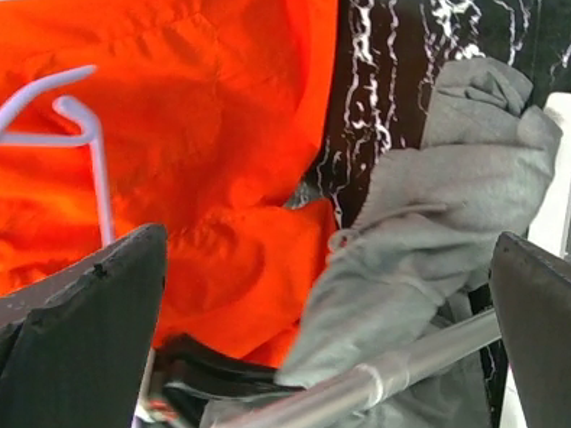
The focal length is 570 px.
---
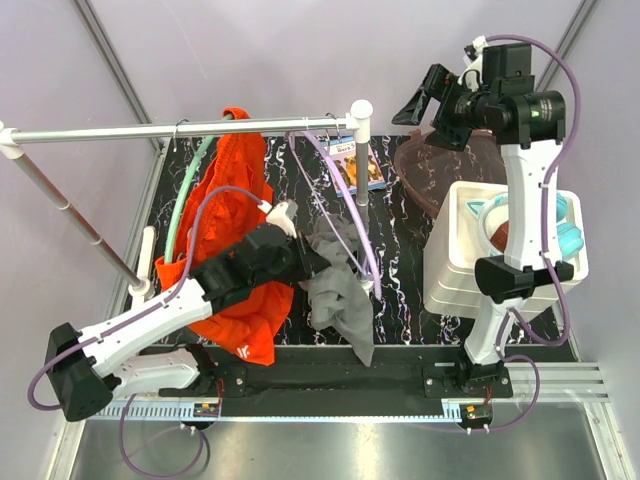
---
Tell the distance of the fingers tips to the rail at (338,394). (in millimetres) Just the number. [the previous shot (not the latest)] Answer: 196
